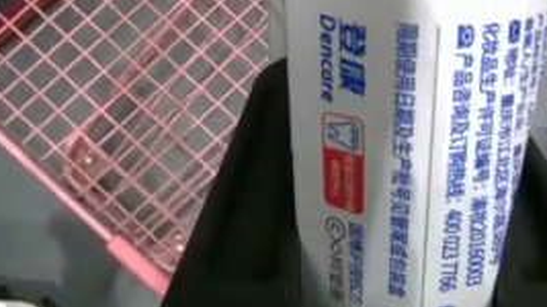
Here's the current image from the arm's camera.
the spot at pixel column 144, row 297 z-depth:
1209 mm.
distance between the spot at pixel column 37, row 236 and the spot at pixel column 144, row 297:
209 mm.
Distance (the spot at pixel column 97, row 287, the spot at pixel column 169, row 82):
374 mm.
the spot at pixel column 169, row 82 depth estimate:
1197 mm.
